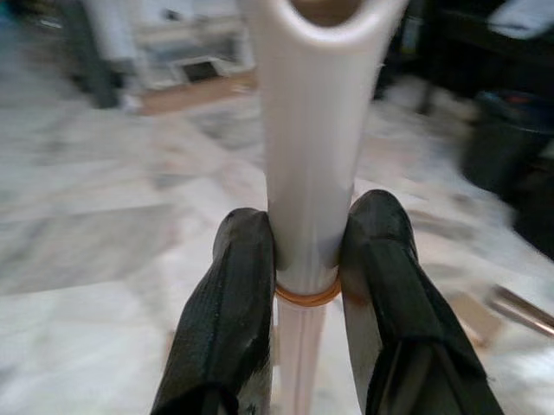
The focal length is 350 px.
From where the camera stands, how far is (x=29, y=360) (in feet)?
2.567

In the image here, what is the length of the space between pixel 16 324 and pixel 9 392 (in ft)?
0.477

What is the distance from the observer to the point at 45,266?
916mm

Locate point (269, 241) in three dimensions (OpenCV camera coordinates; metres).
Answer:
(-0.002, 0.008, 0.081)

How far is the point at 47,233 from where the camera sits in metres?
0.996

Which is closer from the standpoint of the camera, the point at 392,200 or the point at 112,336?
the point at 392,200

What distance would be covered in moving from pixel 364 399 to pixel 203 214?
1023mm

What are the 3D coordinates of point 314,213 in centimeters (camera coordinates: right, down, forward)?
(0.8, 0.1, 8.0)

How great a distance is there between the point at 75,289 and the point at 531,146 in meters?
1.318

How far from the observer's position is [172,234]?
1004 mm

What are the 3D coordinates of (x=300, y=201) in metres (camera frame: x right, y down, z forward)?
(0.005, -0.002, 0.078)

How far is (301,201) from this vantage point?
7.8cm

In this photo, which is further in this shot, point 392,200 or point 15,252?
point 15,252

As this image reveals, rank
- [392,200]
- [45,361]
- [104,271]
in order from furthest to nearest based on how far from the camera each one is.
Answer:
1. [104,271]
2. [45,361]
3. [392,200]

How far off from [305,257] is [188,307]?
0.112ft

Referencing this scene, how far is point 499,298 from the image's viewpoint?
2.759ft

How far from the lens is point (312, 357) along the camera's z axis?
0.478 ft

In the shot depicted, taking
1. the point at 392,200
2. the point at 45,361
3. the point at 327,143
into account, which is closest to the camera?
the point at 327,143

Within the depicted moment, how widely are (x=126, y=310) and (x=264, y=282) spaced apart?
88.8 centimetres

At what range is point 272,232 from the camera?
88 mm

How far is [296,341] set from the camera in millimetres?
129

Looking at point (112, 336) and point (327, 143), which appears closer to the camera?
point (327, 143)

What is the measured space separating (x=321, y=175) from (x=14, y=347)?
1003 mm
